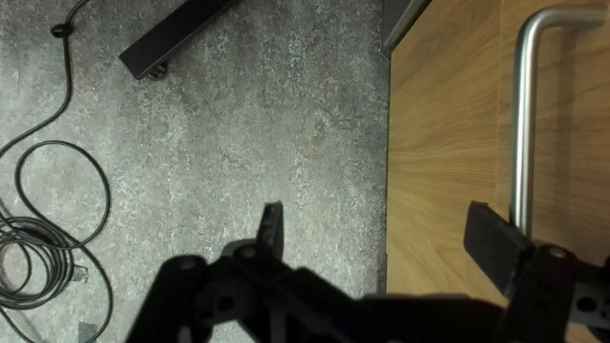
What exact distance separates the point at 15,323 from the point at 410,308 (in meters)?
1.21

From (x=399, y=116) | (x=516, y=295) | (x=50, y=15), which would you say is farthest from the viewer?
(x=50, y=15)

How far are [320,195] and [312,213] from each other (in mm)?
50

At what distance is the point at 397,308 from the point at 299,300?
0.03m

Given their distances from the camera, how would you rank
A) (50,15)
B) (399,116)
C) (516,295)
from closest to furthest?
1. (516,295)
2. (399,116)
3. (50,15)

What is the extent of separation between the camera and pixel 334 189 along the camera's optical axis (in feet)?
2.97

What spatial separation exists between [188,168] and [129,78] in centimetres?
27.4

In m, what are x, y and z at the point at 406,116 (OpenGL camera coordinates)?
(0.189, 0.105, -0.664)

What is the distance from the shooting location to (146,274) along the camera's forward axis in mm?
915

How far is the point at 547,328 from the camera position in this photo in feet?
0.25

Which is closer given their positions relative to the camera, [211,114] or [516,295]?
[516,295]

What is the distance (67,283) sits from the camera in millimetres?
921

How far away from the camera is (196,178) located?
2.966 ft

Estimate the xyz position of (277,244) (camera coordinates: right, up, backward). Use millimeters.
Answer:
(-11, -28, -135)

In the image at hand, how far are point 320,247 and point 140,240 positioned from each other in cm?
47.1

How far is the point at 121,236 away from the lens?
2.994ft

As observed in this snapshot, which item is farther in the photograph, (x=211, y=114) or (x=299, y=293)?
(x=211, y=114)

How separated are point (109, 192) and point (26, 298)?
360 mm

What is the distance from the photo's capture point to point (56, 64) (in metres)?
0.90

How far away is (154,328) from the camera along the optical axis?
0.08 metres

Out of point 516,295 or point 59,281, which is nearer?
point 516,295

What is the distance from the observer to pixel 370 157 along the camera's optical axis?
0.90m

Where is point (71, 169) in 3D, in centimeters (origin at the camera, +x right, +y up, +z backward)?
(-60.9, 0.6, -90.8)
